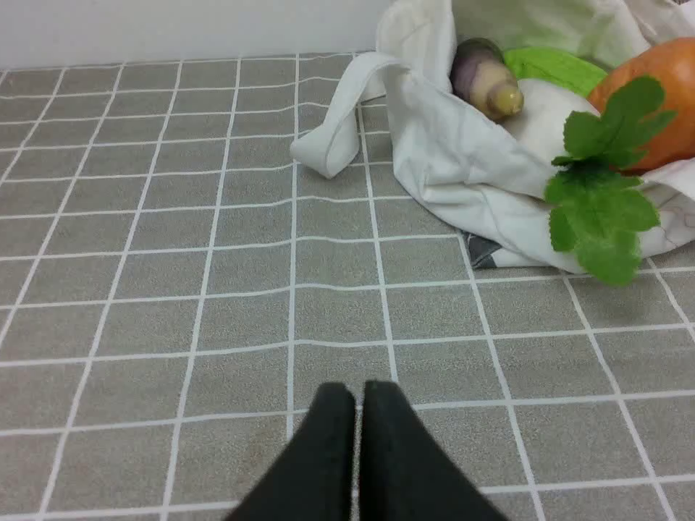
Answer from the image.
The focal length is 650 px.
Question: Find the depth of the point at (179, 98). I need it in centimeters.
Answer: 49.5

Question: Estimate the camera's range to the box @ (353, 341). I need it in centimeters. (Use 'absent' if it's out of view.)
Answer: absent

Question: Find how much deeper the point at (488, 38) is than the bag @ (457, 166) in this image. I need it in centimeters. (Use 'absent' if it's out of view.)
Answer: 9.6

